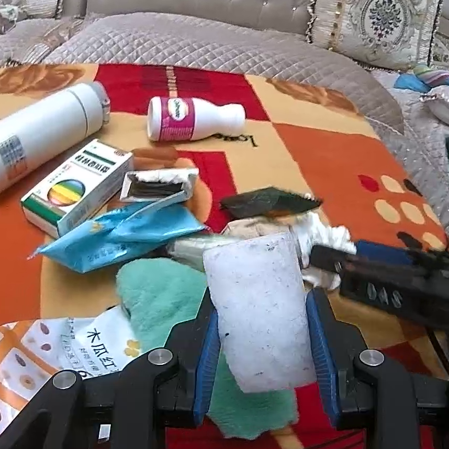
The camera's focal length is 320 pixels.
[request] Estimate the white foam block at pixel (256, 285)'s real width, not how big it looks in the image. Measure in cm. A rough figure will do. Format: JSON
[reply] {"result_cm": 3}
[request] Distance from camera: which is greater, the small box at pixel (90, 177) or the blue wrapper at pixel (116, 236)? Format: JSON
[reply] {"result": "small box"}
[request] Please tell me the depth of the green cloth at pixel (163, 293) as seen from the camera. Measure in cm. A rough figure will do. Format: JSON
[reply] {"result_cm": 17}
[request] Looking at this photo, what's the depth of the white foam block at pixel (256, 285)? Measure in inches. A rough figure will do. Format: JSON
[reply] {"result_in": 4}
